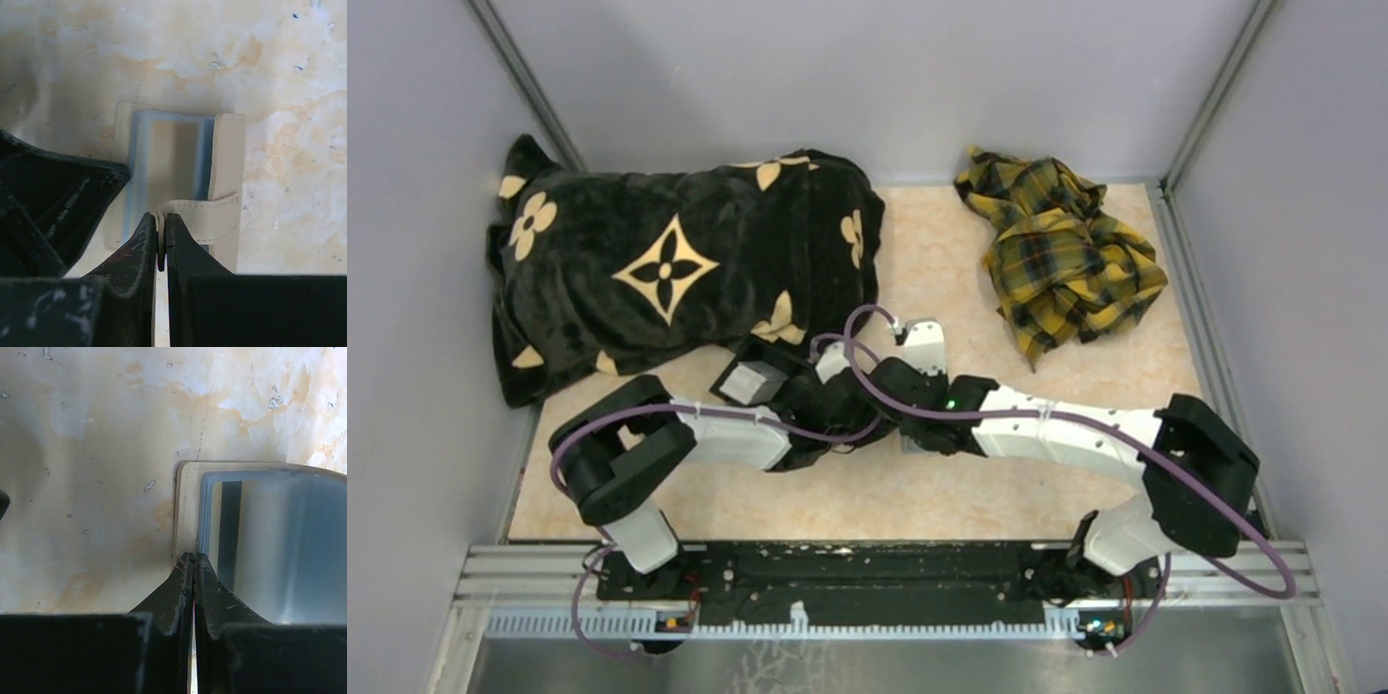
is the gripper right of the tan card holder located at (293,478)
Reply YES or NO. NO.
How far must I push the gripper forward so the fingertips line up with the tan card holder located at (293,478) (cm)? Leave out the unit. 5.3
